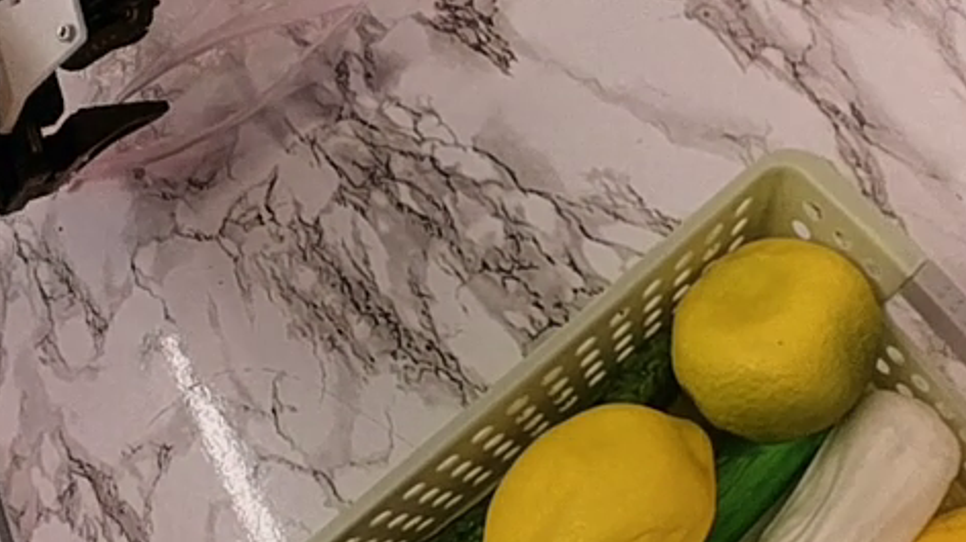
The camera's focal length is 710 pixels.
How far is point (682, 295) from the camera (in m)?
0.26
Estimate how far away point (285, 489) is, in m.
0.31
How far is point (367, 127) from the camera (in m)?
0.35
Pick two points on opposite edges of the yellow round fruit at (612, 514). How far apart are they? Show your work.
Real span ≈ 7.3 cm
Edges: (488, 514), (713, 514)
Span in the image = 713 − 488 = 225 px
